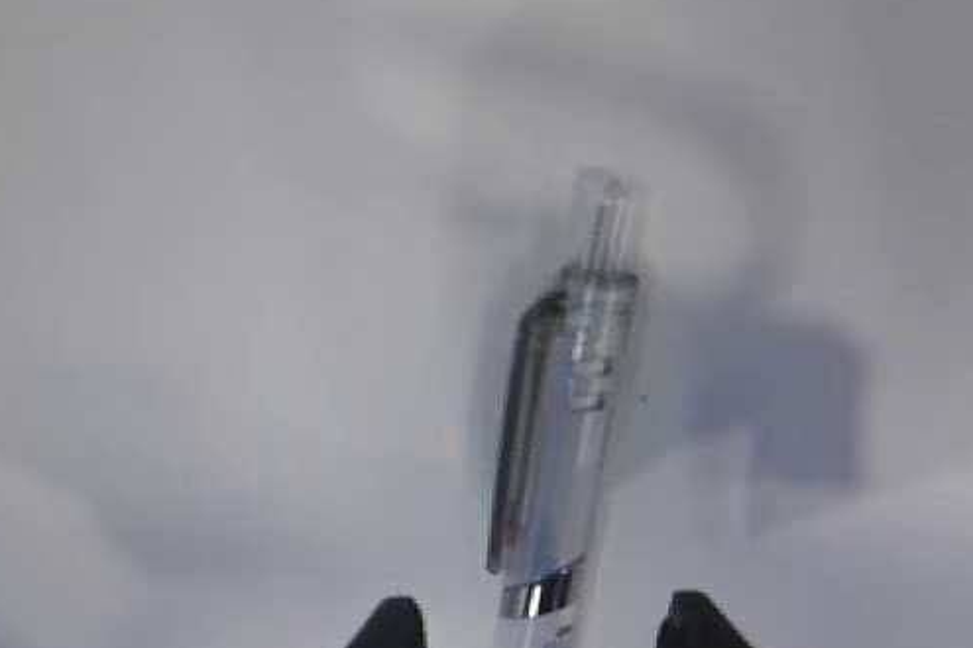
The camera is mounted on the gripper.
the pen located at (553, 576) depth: 6 in.
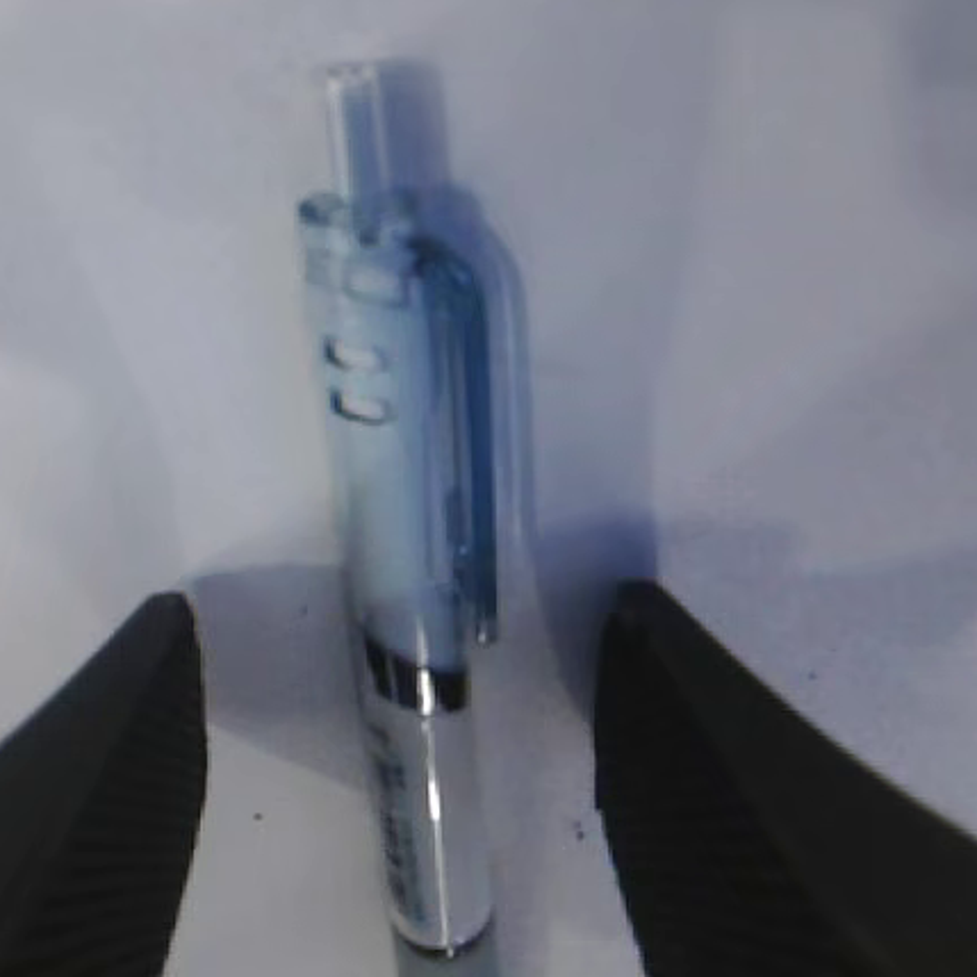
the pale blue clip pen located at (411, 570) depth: 4 in.
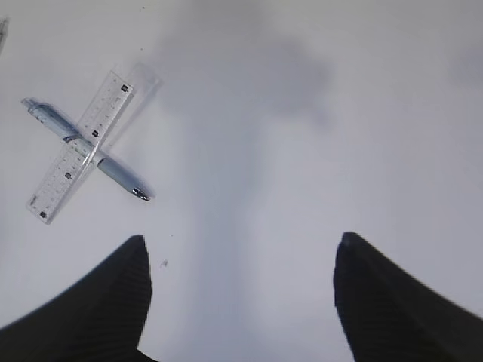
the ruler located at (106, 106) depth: 13 in.
